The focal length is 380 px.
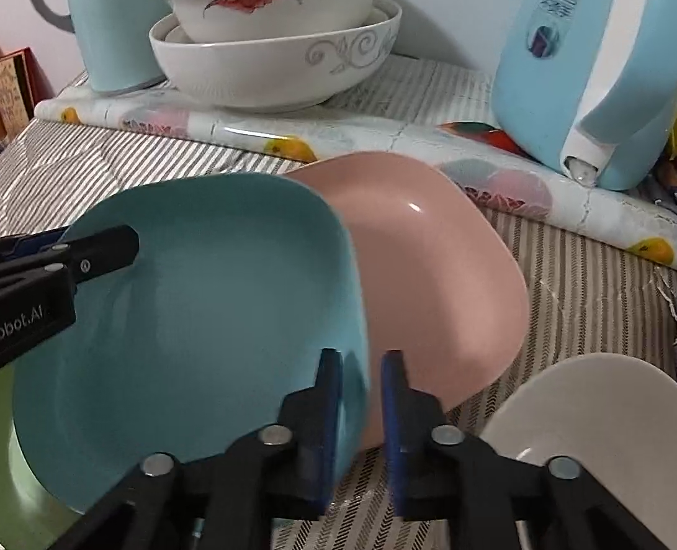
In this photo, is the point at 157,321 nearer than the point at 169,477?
No

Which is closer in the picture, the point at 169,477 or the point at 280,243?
the point at 169,477

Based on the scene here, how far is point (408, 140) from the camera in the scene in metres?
0.218

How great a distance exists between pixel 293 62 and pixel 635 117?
7.53 inches

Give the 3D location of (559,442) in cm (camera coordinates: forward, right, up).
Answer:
(13.1, 9.2, -7.2)

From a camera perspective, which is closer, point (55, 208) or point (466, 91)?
point (55, 208)

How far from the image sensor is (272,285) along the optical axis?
15.5cm

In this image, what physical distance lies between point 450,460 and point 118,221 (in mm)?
171

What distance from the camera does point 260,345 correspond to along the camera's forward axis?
148mm

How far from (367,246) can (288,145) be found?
8.4 cm

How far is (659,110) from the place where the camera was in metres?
0.122

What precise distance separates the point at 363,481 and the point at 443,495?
3.94 inches

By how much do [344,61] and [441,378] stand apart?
19.1 centimetres

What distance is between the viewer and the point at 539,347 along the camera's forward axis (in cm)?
17.7

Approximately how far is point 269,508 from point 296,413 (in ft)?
0.088

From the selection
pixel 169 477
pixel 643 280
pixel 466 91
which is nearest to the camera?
pixel 169 477

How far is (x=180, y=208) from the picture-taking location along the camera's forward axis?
166mm

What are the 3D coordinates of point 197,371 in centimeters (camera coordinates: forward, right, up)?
(14.8, -5.9, -4.0)

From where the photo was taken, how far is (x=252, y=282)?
158 millimetres

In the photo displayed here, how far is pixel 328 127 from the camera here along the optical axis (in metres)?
0.230

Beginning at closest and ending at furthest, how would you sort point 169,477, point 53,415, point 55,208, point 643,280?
point 169,477 → point 53,415 → point 643,280 → point 55,208

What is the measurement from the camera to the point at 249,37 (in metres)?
0.199

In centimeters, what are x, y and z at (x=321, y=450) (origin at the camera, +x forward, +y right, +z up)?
(7.2, -0.4, -3.6)
